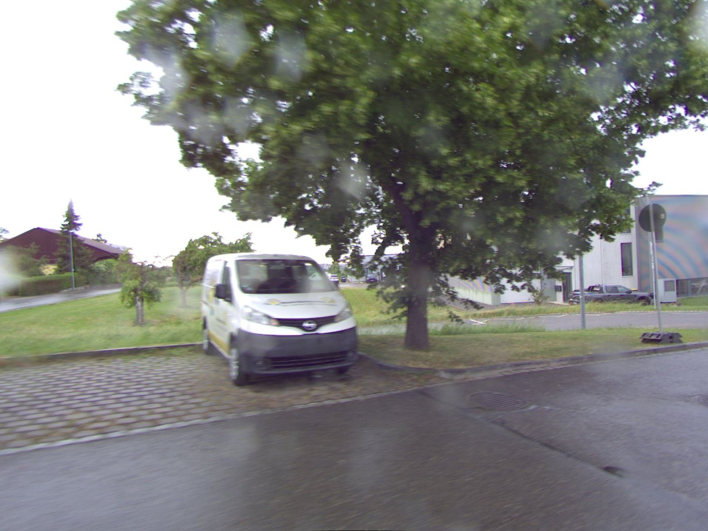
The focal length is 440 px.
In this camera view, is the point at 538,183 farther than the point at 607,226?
No

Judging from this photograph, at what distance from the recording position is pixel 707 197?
122ft

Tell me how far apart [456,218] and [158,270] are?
29.6 meters

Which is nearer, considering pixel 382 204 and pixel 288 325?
pixel 288 325

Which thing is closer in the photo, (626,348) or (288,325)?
(288,325)

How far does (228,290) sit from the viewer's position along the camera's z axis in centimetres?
615

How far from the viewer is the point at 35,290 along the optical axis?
53676 millimetres

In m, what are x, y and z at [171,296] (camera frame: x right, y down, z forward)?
(-18.86, 3.08, 45.43)

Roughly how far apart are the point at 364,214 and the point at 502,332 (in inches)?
173

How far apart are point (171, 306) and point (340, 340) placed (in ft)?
118

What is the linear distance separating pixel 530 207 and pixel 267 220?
4547mm

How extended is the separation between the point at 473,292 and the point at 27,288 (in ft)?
168

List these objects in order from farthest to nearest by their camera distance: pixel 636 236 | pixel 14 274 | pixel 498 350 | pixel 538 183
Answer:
pixel 14 274 → pixel 636 236 → pixel 498 350 → pixel 538 183

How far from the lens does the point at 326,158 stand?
4927 mm

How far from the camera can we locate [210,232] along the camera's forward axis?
50672mm

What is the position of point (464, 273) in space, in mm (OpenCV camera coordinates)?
(2249, 156, 8823)

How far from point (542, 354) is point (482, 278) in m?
1.81

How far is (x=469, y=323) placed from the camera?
12203 millimetres

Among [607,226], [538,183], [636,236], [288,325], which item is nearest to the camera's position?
[288,325]

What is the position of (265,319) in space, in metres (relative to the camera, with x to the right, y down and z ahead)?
(-1.16, 0.68, 5.71)

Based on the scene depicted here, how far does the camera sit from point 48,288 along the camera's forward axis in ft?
184

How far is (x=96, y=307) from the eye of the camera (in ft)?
119

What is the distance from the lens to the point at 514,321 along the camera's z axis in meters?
12.4
